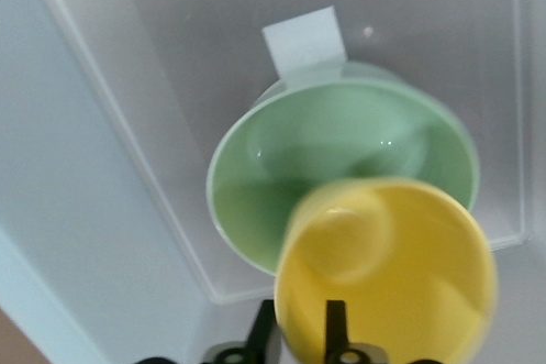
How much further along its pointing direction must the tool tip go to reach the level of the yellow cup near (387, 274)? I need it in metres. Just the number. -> 0.028
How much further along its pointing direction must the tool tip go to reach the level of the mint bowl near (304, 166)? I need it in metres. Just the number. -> 0.073
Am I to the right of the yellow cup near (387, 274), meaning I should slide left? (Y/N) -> N
